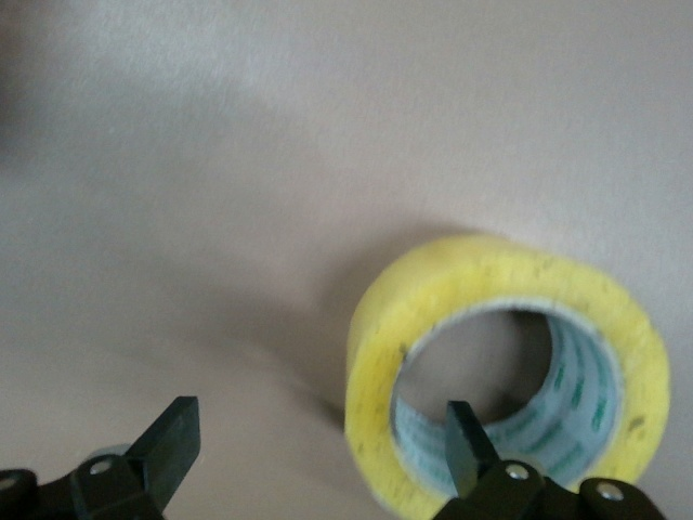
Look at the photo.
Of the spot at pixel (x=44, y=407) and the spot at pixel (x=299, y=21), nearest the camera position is the spot at pixel (x=299, y=21).
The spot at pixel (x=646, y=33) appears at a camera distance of 158mm.
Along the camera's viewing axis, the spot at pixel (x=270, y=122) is 167mm out.
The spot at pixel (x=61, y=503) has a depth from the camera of 100mm.
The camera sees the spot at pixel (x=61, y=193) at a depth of 175mm.
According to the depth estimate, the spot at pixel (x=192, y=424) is 145mm from the camera.
